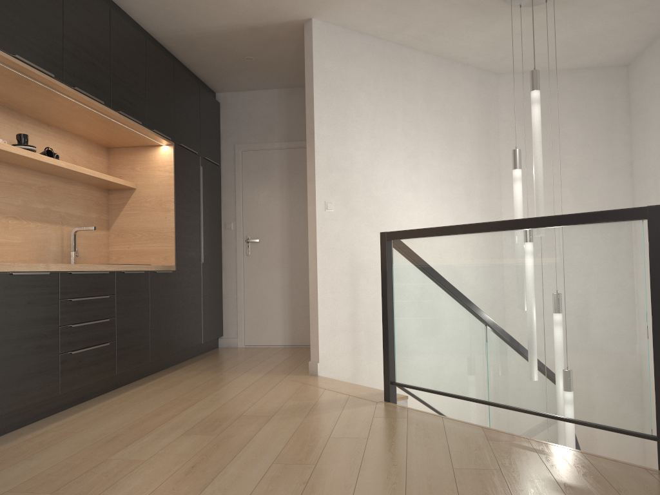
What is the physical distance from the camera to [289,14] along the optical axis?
428cm

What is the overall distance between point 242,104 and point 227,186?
884 millimetres

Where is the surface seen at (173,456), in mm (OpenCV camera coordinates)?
(-670, 893, 2441)

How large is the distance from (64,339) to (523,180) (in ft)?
14.2

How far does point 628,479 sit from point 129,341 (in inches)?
124

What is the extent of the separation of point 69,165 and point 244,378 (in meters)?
1.93

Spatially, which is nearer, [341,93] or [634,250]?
[634,250]

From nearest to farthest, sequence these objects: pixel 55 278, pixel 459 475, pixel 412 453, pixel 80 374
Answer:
pixel 459 475
pixel 412 453
pixel 55 278
pixel 80 374

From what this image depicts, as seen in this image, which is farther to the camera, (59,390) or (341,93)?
(341,93)

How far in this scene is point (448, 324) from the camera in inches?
119

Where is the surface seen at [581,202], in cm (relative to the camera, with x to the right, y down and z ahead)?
(244, -43, 554)

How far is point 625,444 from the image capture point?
541 cm

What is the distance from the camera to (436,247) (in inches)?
122

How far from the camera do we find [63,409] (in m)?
3.32

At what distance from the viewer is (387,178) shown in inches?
187

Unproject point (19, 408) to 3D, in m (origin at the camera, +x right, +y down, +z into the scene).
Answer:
(-1.56, 0.81, 2.88)

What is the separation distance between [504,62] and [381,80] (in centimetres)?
141

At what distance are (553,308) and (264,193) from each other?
3.94m

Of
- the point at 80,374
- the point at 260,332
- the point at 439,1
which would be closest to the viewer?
the point at 80,374

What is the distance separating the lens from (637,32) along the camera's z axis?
4.75m

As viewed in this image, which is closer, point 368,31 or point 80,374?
point 80,374

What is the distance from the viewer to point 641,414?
2.23 m

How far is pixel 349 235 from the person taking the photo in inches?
176
